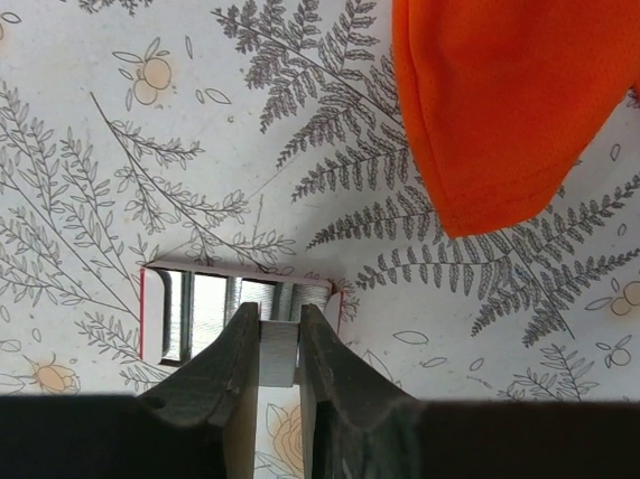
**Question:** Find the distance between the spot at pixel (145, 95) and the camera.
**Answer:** Approximately 6.4in.

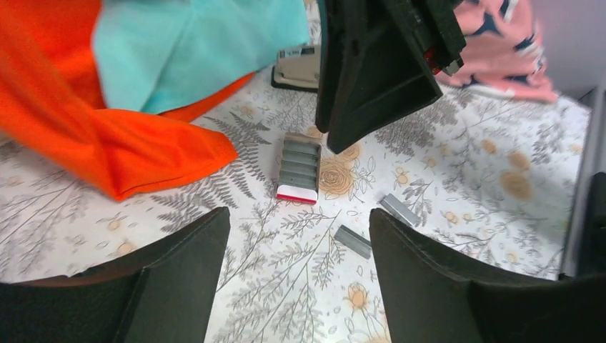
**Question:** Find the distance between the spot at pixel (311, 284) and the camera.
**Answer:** Approximately 10.1in.

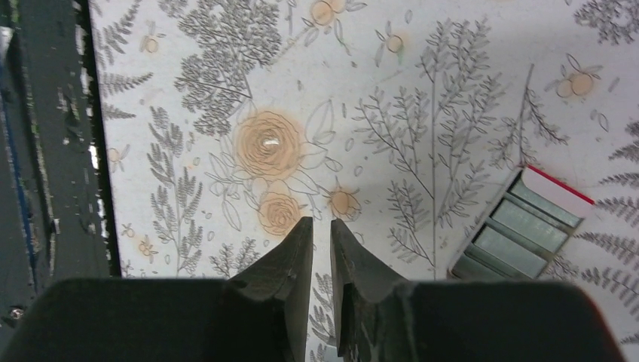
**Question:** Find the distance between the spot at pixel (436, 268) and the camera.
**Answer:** Approximately 7.4in.

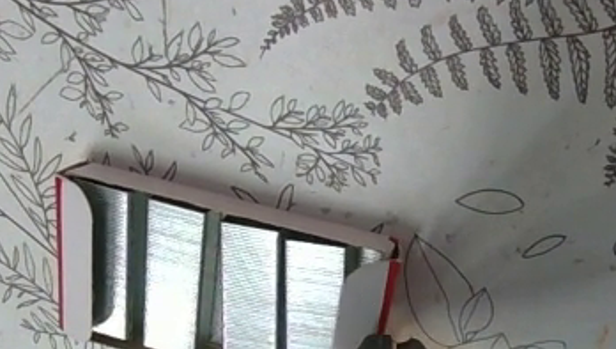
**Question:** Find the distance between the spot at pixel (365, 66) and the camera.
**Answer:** Approximately 5.6in.

